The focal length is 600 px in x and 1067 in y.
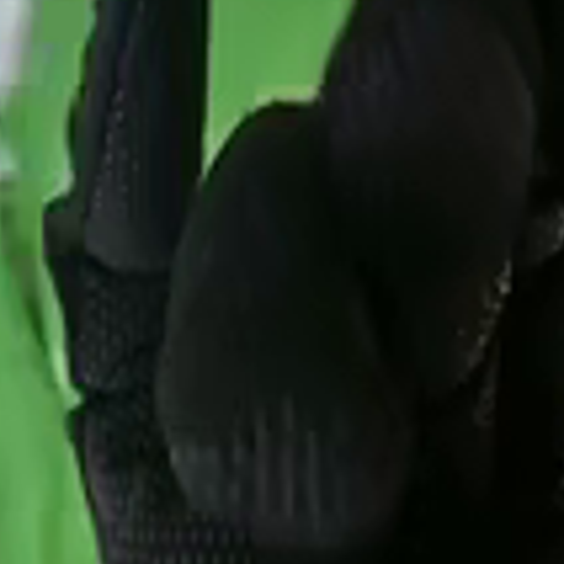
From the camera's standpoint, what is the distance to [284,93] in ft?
3.896

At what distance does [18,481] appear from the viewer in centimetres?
133.7

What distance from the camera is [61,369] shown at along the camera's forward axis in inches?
50.54

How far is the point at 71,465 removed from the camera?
1.315 m

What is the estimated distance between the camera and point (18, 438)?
1319mm
